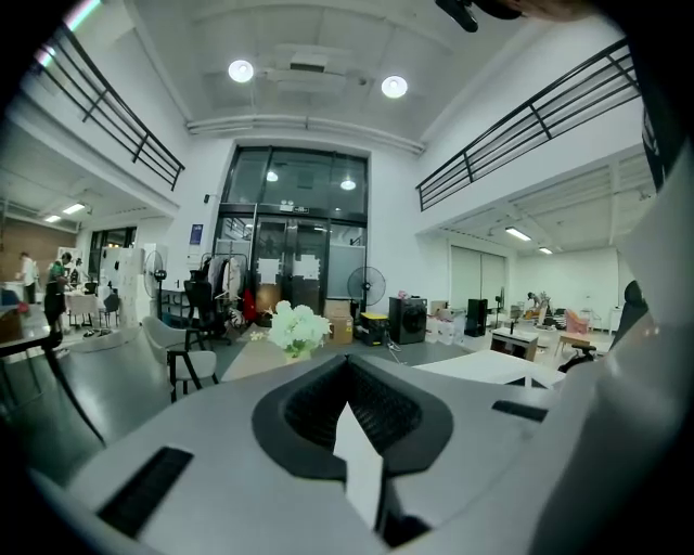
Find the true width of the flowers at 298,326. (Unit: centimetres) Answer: My estimate is 14.7 cm.
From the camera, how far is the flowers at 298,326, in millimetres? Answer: Its depth is about 382 mm.
